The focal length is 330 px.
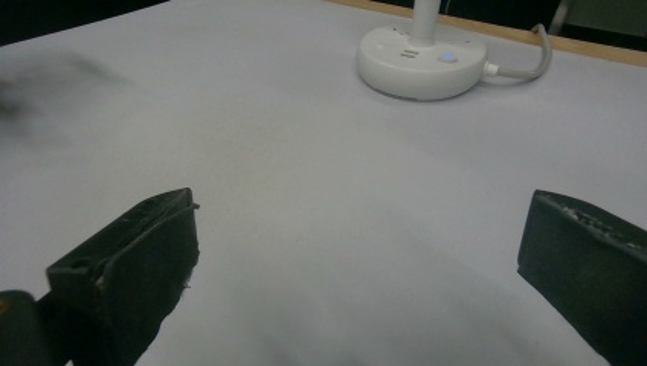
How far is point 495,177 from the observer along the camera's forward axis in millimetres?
218

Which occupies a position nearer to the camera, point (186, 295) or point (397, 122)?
point (186, 295)

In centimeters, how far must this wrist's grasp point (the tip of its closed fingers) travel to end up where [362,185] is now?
10.8

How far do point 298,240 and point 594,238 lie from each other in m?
0.14

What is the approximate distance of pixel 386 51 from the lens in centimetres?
29.8

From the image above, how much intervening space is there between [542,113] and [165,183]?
0.969 ft

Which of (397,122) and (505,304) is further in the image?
(397,122)

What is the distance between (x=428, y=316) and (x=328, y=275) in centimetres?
5.1

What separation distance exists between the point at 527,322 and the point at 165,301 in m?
0.15

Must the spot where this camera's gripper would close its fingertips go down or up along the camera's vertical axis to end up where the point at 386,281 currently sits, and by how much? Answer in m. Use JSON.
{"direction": "down", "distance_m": 0.044}

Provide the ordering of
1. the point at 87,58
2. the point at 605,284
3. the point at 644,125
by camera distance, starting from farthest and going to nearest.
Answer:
the point at 87,58 → the point at 644,125 → the point at 605,284

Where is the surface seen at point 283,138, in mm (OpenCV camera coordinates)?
(-31, -35, 261)

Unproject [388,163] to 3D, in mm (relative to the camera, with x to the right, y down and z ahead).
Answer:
(46, -13, 233)

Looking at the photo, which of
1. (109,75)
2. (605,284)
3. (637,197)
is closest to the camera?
(605,284)

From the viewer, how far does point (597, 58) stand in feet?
1.10

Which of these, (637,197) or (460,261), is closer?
(460,261)

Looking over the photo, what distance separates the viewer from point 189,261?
0.266 feet

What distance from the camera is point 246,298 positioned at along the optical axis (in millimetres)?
165

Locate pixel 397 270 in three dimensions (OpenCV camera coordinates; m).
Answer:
(0.039, 0.046, 0.172)

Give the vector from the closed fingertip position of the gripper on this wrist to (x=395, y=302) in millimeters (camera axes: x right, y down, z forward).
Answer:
(26, 51, 48)

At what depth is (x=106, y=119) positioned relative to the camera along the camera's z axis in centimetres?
29.1

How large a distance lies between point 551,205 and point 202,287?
0.16 metres

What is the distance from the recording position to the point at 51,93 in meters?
0.33

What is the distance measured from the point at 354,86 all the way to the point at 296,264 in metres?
0.20

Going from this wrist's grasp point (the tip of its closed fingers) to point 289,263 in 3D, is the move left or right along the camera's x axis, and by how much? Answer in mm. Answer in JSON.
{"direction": "left", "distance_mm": 27}

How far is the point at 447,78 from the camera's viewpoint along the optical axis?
27.1 cm

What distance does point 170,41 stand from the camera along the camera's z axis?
41.8cm
